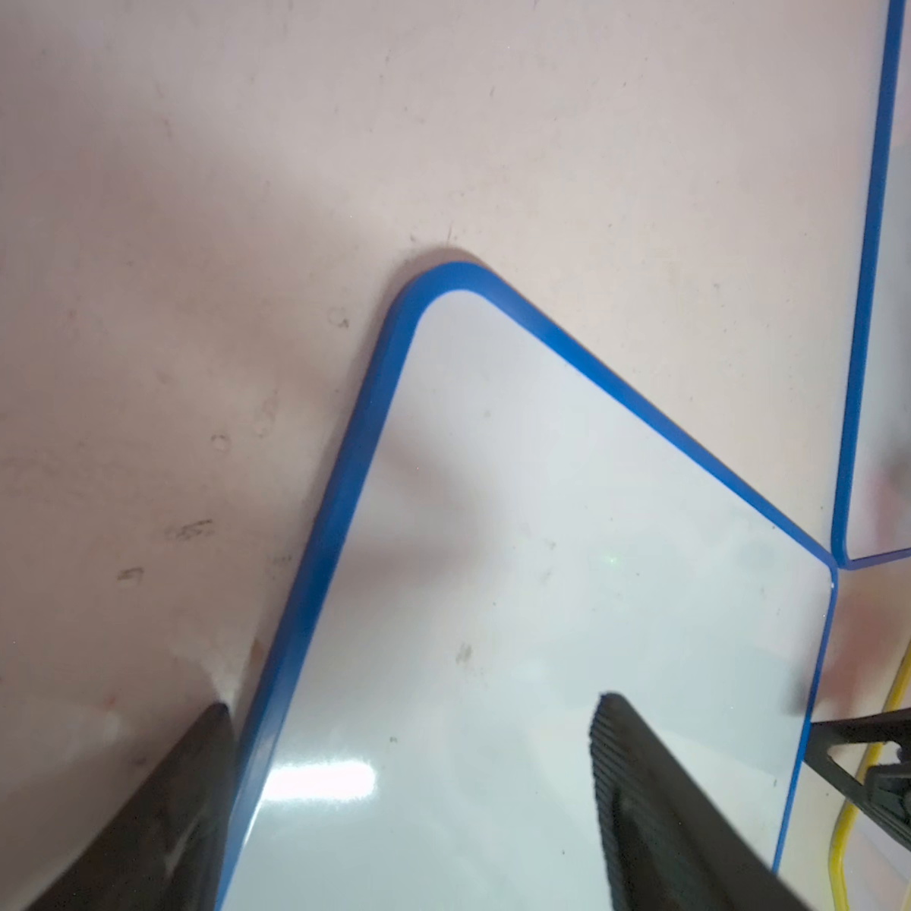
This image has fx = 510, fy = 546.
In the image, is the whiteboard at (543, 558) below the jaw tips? no
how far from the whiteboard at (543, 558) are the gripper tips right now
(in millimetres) 66 mm
